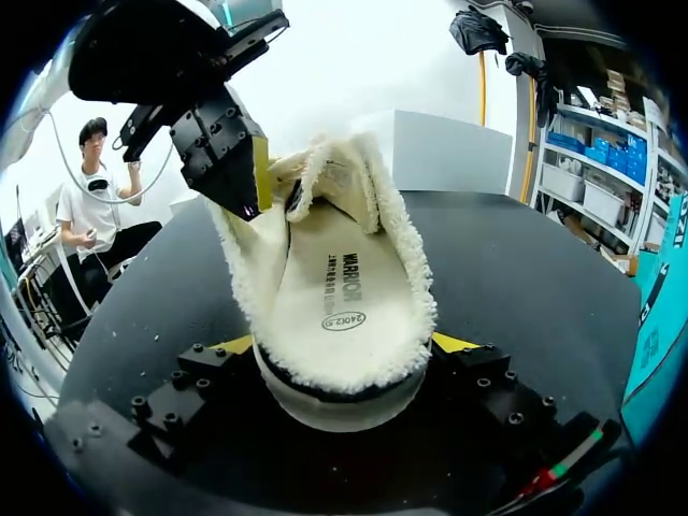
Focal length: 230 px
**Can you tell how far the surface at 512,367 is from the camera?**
About 3.5 in.

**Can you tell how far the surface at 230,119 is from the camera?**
About 3.3 in.

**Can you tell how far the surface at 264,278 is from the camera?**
About 4.1 in.

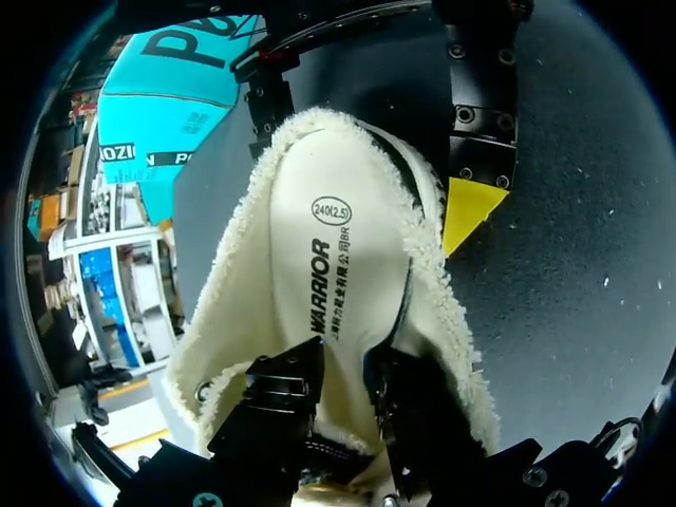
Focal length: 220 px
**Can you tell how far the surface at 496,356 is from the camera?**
About 3.1 in.

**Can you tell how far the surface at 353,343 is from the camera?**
About 3.8 in.

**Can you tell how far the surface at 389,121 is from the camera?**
About 3.7 in.

